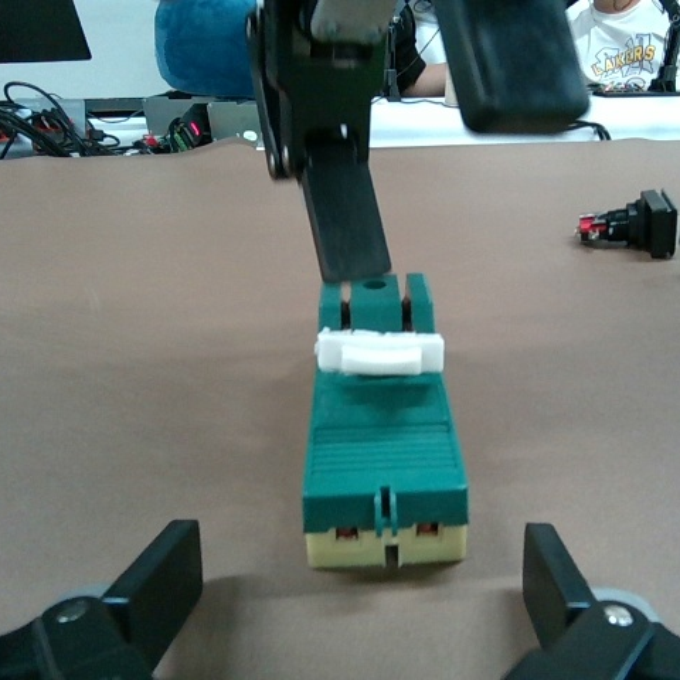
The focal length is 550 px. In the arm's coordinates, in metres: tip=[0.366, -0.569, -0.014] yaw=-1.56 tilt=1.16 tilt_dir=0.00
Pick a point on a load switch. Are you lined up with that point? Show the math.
Load switch: at (386, 427)
Going straight down, the gripper lands at: (362, 553)
Offset right in the image ≈ 0.007 m
Offset up in the image ≈ 0.016 m
Image right, in the arm's axes = (cos(yaw), sin(yaw)) = (cos(-1.56), sin(-1.56)) = (0.011, -1.000)
Image up, in the arm's axes = (-sin(yaw), cos(yaw)) = (1.000, 0.011)
Move = offset right × image right + offset up × image up = 0.007 × (0.011, -1.000) + 0.016 × (1.000, 0.011) = (0.016, -0.007) m
New position = tip + move = (0.366, -0.569) + (0.016, -0.007) = (0.382, -0.576) m
Distance to move = √(0.016² + (-0.007)²) = 0.017 m
Lined up (within 0.02 m)? 0.017 < 0.02, so yes
